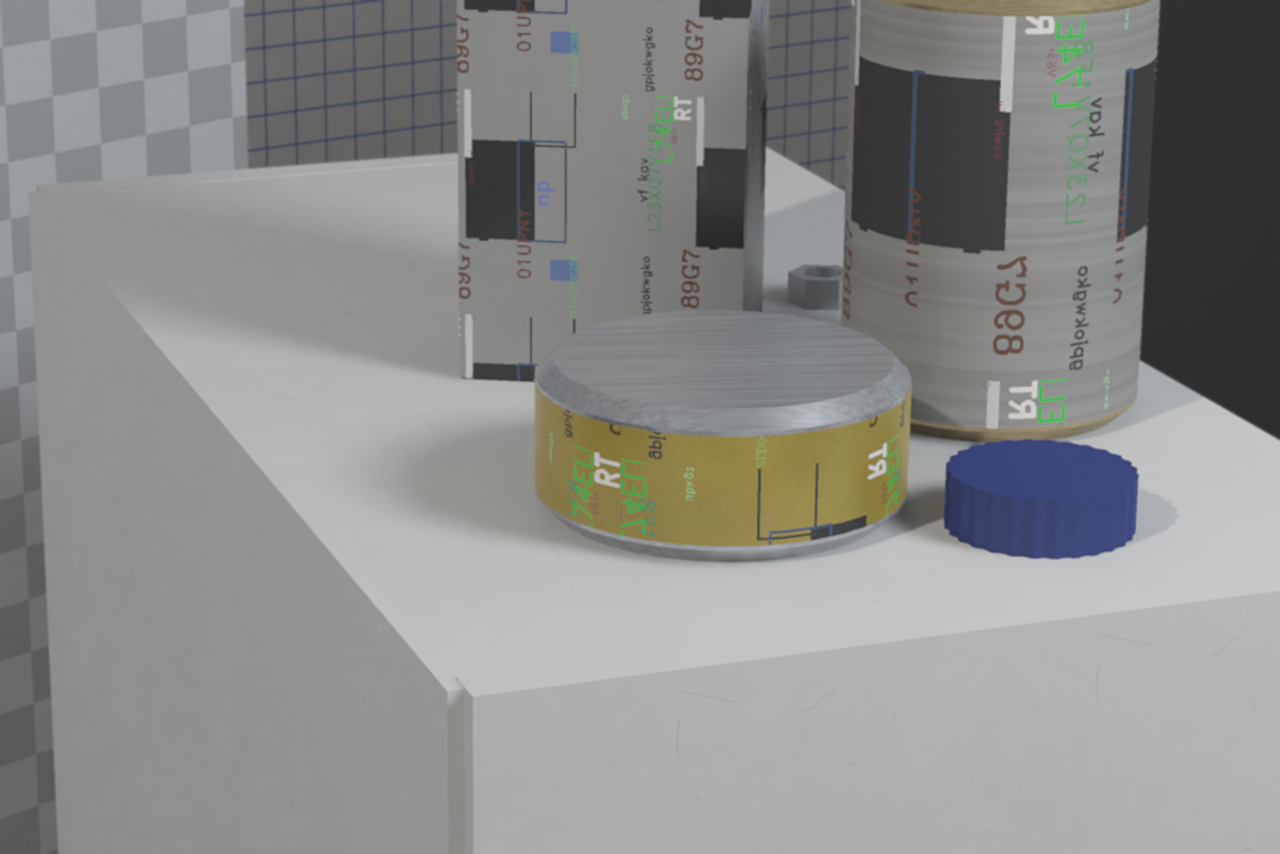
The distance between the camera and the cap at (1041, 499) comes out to 0.756 meters.
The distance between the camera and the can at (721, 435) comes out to 0.743 meters.
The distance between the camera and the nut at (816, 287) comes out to 0.945 meters.
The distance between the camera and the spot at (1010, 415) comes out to 0.831 meters.
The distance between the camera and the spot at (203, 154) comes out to 1.349 meters.
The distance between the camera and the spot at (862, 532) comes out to 0.764 meters.
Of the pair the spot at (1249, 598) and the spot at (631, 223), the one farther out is the spot at (631, 223).
